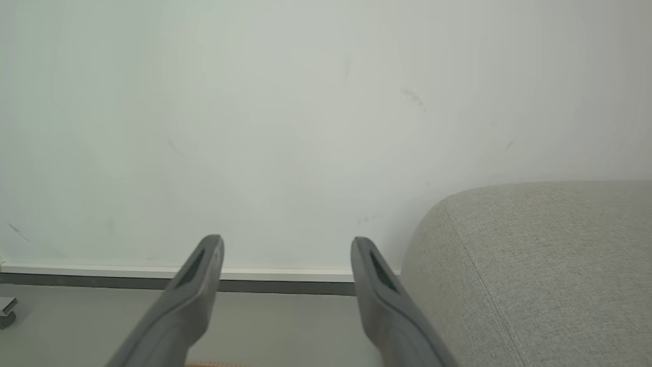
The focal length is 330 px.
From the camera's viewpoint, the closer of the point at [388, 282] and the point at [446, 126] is the point at [388, 282].
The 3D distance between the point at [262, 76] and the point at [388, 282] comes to 51.0 centimeters.
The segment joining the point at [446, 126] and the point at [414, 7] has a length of 18.4 centimeters.
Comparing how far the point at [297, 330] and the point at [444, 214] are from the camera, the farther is the point at [297, 330].
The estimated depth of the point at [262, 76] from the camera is 54.4 centimeters.
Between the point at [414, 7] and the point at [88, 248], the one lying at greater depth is the point at [88, 248].
